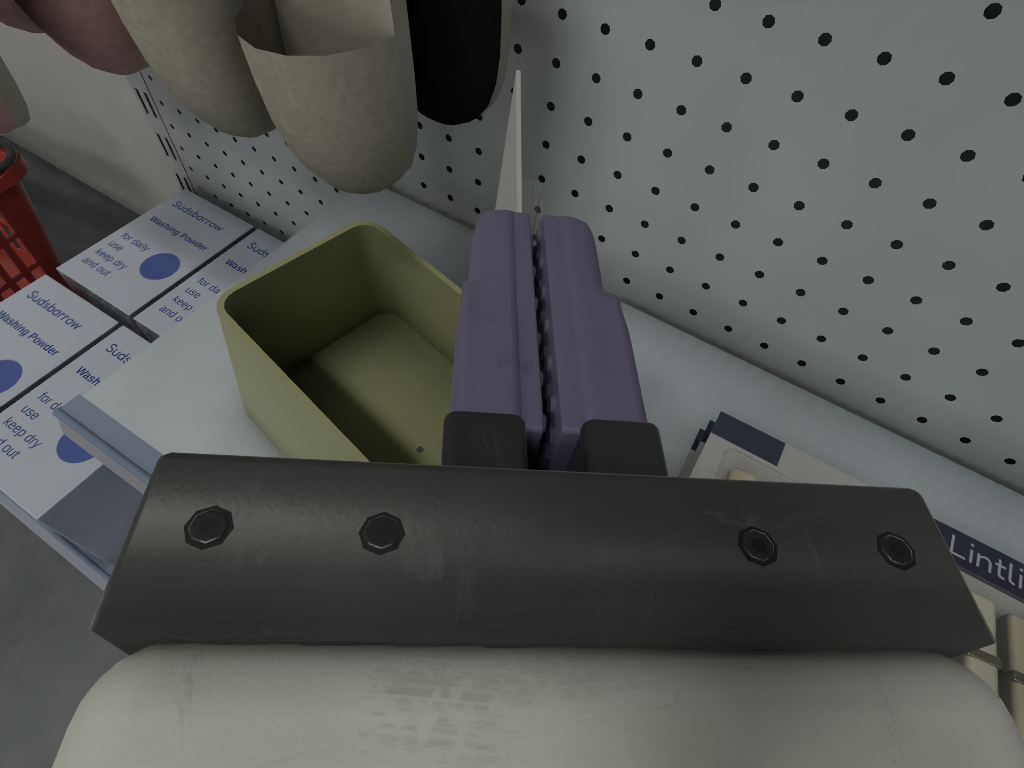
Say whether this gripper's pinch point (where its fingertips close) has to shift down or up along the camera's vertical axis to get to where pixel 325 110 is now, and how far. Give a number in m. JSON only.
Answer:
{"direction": "up", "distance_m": 0.073}

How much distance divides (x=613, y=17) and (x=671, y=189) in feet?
0.315

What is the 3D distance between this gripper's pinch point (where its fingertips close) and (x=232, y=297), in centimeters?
20.9

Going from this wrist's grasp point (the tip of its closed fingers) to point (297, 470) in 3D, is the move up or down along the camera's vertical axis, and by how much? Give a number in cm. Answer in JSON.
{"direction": "down", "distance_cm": 3.2}

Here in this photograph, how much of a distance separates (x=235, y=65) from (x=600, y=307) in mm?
216

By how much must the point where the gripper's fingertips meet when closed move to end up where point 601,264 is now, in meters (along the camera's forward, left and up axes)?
(0.283, -0.062, 0.063)

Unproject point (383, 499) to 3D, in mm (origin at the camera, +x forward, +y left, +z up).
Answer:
(65, 14, -13)

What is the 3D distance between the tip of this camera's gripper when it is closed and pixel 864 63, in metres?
0.225

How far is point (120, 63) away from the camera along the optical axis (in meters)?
0.284

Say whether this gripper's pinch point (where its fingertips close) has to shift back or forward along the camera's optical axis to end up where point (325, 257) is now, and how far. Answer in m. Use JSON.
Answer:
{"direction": "forward", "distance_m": 0.184}

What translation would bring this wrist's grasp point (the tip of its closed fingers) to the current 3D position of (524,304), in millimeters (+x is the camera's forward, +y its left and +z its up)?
(-32, 0, -9)

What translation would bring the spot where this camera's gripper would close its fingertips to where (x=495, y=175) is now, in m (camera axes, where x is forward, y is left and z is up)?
(0.279, 0.014, 0.125)

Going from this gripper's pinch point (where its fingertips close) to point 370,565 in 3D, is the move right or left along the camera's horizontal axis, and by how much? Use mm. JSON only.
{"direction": "left", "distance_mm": 17}

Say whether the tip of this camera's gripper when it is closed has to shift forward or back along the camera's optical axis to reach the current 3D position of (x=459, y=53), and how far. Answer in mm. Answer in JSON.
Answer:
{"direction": "forward", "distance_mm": 114}

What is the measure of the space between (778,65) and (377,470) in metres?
0.291

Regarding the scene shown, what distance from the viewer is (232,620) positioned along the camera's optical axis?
0.055 metres

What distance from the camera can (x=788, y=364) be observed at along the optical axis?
0.384 m

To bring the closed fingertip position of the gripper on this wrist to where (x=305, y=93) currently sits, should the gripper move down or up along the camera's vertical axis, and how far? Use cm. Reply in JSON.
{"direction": "up", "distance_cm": 7.6}

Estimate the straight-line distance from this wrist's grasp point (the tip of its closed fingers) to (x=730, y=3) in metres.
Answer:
0.221

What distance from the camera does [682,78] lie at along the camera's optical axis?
0.294m
